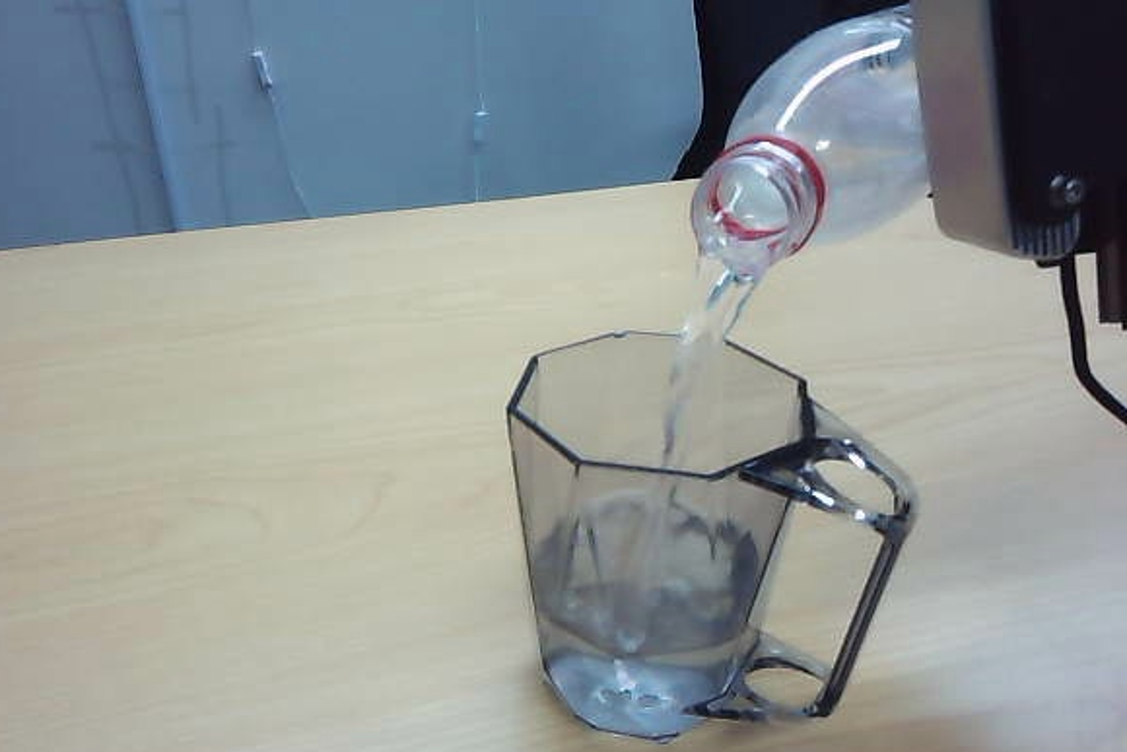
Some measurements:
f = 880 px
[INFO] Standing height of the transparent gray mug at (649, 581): 10 centimeters
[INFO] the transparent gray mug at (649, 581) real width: 10 centimeters
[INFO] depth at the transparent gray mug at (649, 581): 23 centimeters
